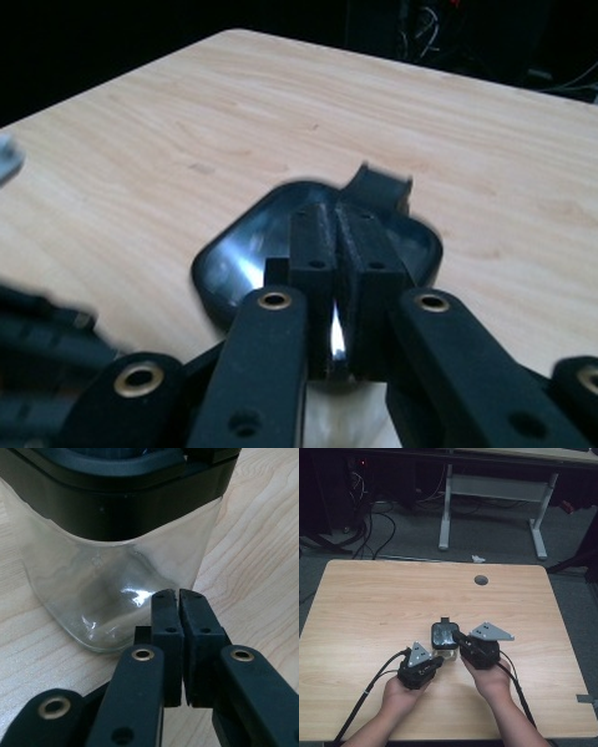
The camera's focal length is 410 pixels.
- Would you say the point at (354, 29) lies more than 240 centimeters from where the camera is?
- No
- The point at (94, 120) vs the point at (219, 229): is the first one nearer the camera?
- No
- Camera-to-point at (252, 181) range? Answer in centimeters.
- Around 32.2 centimeters
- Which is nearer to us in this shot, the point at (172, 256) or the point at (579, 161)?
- The point at (172, 256)
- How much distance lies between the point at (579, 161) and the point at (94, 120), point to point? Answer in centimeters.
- Around 44.4 centimeters
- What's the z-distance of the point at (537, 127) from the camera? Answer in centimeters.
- Around 35.3 centimeters
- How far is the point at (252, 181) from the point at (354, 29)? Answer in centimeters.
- Around 144.2 centimeters
